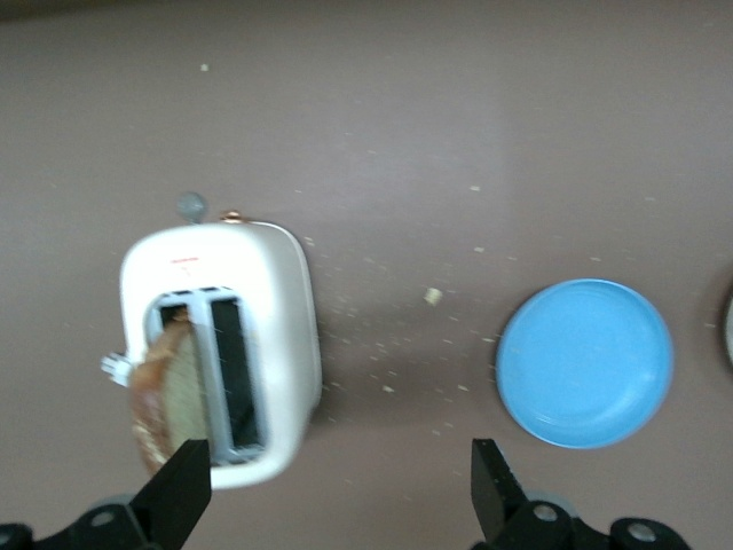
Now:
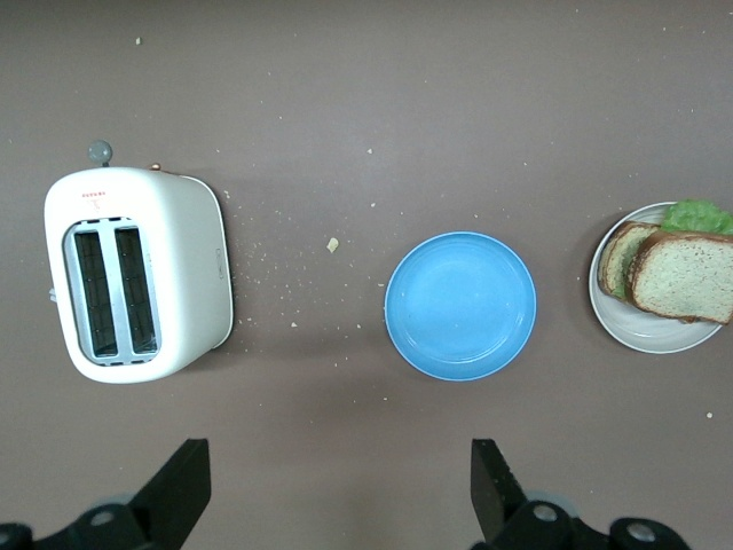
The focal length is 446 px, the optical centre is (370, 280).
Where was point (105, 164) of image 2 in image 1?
[196, 220]
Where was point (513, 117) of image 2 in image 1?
[637, 146]
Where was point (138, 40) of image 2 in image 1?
[204, 66]
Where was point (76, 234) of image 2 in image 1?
[161, 308]
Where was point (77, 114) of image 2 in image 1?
[133, 153]
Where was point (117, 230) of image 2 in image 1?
[211, 303]
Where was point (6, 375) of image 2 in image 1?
[49, 457]
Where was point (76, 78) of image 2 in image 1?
[132, 112]
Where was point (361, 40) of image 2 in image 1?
[463, 62]
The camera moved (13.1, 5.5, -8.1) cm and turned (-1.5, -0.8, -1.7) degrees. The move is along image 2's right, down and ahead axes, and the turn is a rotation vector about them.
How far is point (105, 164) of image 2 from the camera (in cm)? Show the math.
In image 1: (196, 220)
Lens distortion: small
Corrected for the turn = (196, 220) rotated by (1.5, 0.8, 1.7) degrees = (204, 203)
Disparity in x = 204 − 105 = 99 px
Pixels from centre = 204 − 370 = -166 px
Depth = (focal length × move right − pixels from centre × move ahead) / disparity = (446 × 13.1 − (-166) × (-8.1)) / 99 = (5842.6 − 1344.6) / 99 = 4498 / 99 = 45.4 cm
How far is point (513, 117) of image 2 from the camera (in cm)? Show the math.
In image 1: (637, 146)
Lens distortion: small
Corrected for the turn = (637, 146) rotated by (1.5, 0.8, 1.7) degrees = (652, 140)
Disparity in x = 652 − 513 = 139 px
Pixels from centre = 652 − 370 = 282 px
Depth = (focal length × move right − pixels from centre × move ahead) / disparity = (446 × 13.1 − 282 × (-8.1)) / 139 = (5842.6 − (-2284.2)) / 139 = 8126.8 / 139 = 58.5 cm
